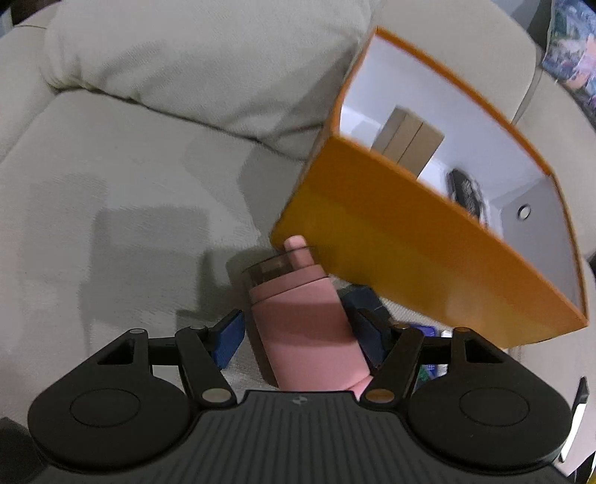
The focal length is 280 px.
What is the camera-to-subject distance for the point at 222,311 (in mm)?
175

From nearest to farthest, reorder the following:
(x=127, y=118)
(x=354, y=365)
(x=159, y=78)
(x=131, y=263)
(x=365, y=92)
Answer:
(x=354, y=365) < (x=131, y=263) < (x=159, y=78) < (x=127, y=118) < (x=365, y=92)

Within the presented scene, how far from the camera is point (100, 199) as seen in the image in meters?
0.177

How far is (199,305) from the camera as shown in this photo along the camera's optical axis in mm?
172

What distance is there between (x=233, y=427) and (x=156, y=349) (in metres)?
0.050

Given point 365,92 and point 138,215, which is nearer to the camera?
point 138,215

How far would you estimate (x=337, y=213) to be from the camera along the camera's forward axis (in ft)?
0.453

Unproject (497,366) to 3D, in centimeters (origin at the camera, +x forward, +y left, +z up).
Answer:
(6.2, -5.8, -3.4)

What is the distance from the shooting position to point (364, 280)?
0.190 m

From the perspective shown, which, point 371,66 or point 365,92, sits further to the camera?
point 365,92

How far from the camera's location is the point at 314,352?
5.16 inches

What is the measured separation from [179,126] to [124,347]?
21.4 centimetres

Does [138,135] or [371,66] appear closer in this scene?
[138,135]

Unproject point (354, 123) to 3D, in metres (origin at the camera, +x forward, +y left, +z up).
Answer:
(0.285, -0.060, 0.143)

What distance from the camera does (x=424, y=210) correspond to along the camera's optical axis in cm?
11.4

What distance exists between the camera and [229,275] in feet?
0.607

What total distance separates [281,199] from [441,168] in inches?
8.82

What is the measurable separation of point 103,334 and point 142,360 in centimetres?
11.3

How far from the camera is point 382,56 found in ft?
0.718

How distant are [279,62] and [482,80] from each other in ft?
1.154

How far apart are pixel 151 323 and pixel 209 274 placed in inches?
2.05

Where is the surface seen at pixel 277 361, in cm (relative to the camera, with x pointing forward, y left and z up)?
(13.5, 1.2, -5.6)

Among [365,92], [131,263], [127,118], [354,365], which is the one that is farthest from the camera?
[365,92]
